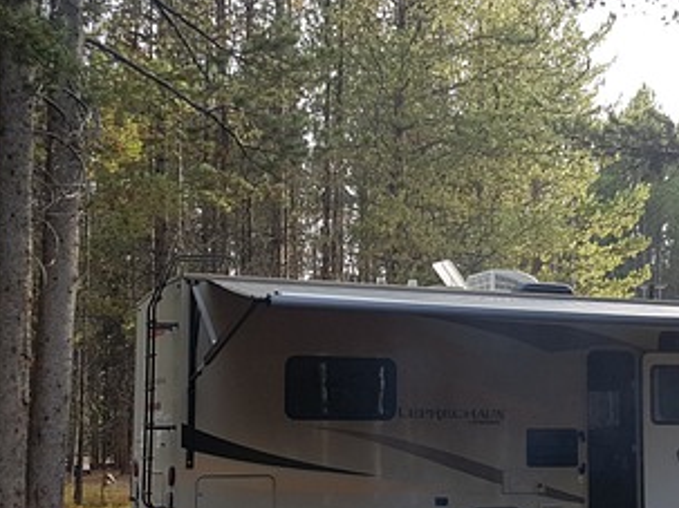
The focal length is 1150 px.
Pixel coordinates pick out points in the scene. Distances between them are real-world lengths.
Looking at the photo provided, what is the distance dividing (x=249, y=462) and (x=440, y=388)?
6.07 ft

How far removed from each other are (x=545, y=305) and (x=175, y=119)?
4954 mm

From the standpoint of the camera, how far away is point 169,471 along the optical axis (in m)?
9.25

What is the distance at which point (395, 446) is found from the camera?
9.85 m

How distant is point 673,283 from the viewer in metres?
44.1

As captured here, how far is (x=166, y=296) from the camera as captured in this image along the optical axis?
9751 mm

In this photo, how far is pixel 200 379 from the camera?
365 inches

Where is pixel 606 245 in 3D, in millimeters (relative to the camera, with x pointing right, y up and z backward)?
(4960, 167, -21221)

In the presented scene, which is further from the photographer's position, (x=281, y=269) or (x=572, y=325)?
(x=281, y=269)

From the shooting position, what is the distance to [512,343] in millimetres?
10347

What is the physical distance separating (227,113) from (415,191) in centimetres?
898

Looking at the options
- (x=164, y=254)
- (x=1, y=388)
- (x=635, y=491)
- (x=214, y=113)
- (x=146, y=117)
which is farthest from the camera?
(x=164, y=254)

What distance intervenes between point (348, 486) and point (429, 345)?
1418 millimetres

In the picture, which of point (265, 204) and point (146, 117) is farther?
point (265, 204)

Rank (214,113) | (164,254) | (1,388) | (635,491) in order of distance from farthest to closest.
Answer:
1. (164,254)
2. (635,491)
3. (214,113)
4. (1,388)

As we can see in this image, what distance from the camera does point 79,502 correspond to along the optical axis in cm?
1998

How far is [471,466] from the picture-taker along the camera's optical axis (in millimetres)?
10087

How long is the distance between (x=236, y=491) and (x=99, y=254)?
44.6 feet

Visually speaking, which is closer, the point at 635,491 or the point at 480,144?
the point at 635,491

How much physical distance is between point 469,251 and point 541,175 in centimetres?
196

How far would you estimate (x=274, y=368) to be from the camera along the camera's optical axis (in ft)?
31.4

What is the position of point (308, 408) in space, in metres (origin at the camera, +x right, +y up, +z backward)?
(-0.26, -1.30, -9.61)

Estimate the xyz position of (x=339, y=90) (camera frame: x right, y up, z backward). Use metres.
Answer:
(0.01, 2.48, -17.79)
